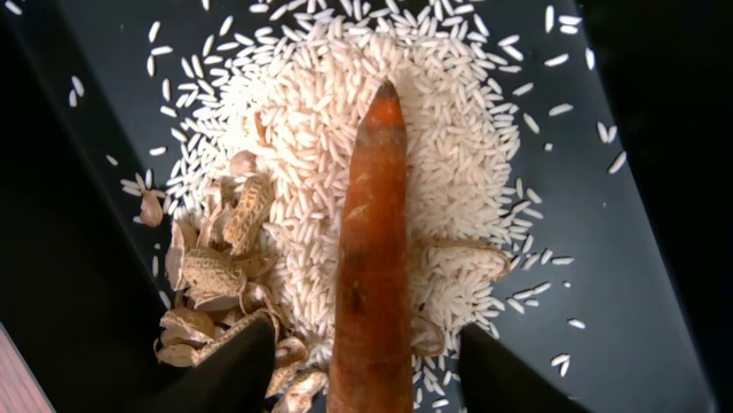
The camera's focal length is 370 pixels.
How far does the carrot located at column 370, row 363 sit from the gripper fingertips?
0.008 m

